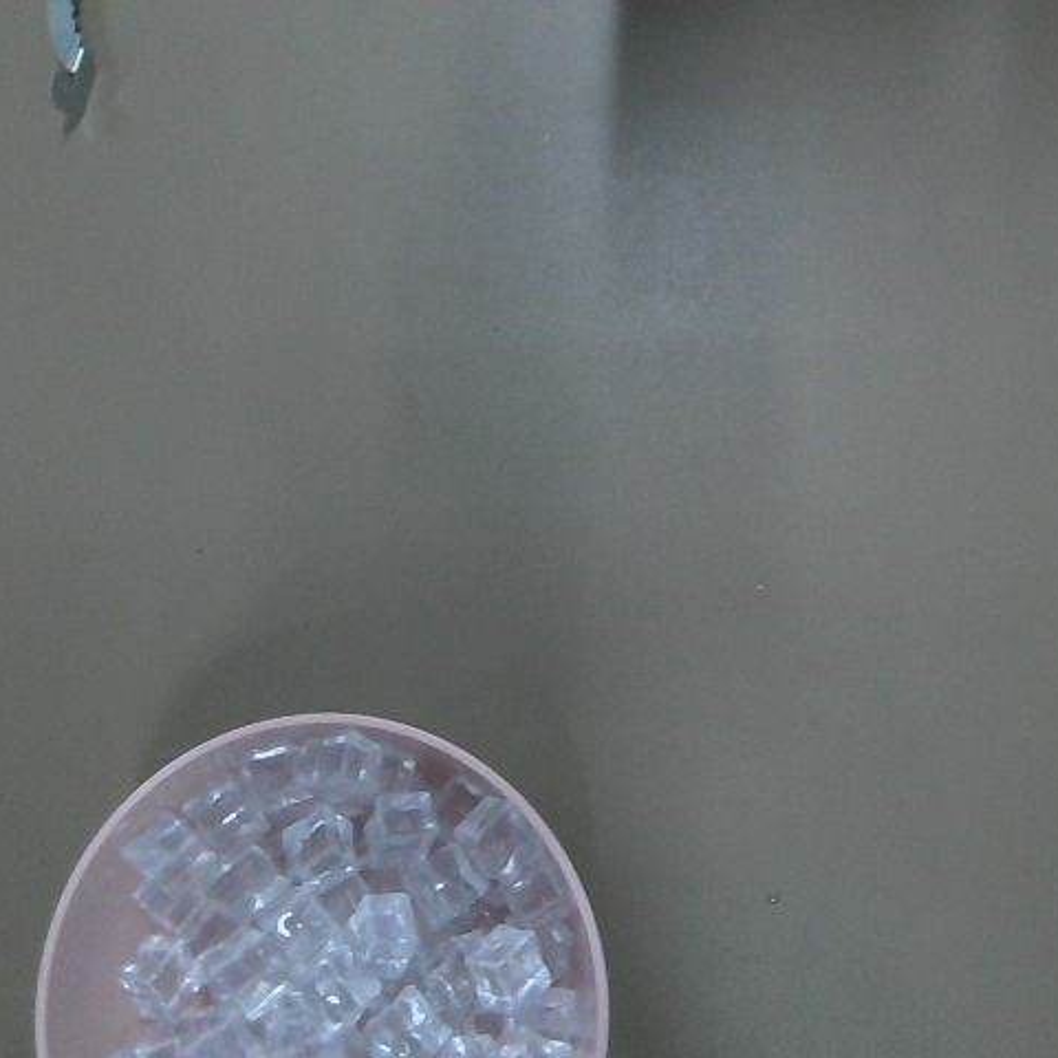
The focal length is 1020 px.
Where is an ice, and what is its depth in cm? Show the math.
Pixel: (503, 959)
Edge pixels: (491, 931), (519, 1003)
Size in the image = √((519 − 491)² + (1003 − 931)²) = 77 px
True size ≈ 2.7 cm
Distance = focal length × true size ÷ size in the image = 1020 × 2.7 ÷ 77 = 35.8 cm
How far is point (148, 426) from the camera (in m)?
0.485
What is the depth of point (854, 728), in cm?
44.7
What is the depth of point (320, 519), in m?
0.474
